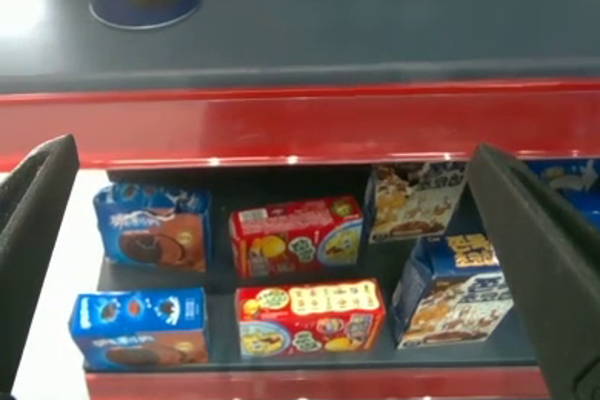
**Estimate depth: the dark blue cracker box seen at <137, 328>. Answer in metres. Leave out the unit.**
0.488

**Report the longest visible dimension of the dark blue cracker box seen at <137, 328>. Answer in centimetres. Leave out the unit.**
13.1

